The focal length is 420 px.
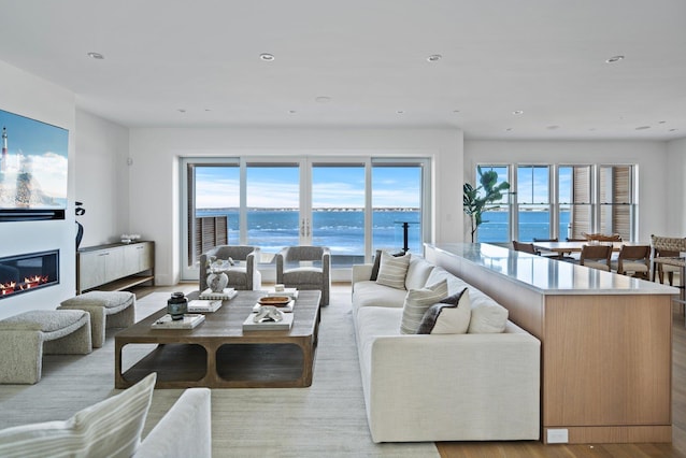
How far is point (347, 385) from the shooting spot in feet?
9.83

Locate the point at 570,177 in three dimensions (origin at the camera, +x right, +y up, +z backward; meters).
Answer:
(4.53, 1.02, -8.33)

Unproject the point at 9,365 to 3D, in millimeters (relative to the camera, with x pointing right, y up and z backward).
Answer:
(-2399, -977, -3007)

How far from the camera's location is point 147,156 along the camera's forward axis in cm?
701

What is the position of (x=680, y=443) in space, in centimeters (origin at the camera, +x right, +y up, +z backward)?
(180, -114, -223)

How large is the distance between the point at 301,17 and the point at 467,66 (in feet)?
5.94

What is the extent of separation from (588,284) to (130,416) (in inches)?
91.5

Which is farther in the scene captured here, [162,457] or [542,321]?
[542,321]

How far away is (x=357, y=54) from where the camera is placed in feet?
12.4

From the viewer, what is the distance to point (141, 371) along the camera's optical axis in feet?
10.5

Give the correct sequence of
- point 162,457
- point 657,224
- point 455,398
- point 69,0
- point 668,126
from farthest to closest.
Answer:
1. point 657,224
2. point 668,126
3. point 69,0
4. point 455,398
5. point 162,457

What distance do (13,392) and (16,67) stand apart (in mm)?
3164

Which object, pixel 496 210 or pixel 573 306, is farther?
pixel 496 210

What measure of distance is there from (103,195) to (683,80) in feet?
25.1

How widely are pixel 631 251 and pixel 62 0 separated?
6.78 meters

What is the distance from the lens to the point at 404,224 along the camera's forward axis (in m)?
7.49

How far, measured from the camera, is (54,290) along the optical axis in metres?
4.67

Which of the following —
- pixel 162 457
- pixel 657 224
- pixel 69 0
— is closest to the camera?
pixel 162 457

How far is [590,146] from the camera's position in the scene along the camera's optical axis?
26.9 feet

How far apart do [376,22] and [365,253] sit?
193 inches

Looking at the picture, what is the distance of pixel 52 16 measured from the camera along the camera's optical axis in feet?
10.0

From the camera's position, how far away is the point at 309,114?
6056 millimetres

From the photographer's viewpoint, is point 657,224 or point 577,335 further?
point 657,224
